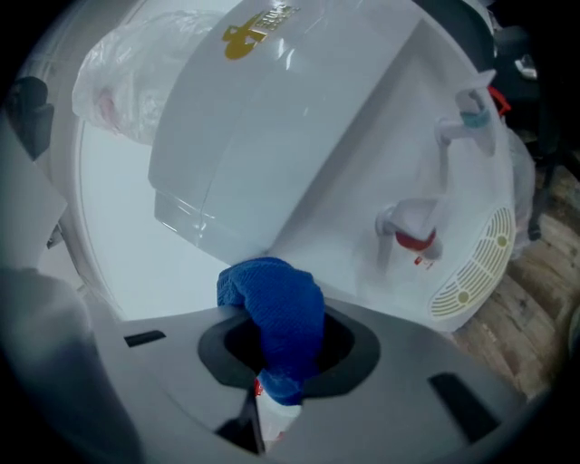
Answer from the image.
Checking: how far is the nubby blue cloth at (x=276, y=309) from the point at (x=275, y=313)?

0.2 centimetres

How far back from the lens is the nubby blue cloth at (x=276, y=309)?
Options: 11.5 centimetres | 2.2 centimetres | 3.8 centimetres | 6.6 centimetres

6.6 centimetres

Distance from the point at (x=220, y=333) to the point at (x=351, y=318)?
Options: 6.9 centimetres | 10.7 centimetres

6.9 centimetres

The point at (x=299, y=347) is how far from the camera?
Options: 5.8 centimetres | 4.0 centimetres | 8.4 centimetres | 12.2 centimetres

5.8 centimetres

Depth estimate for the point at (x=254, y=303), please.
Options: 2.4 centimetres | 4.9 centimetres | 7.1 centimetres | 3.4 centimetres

7.1 centimetres

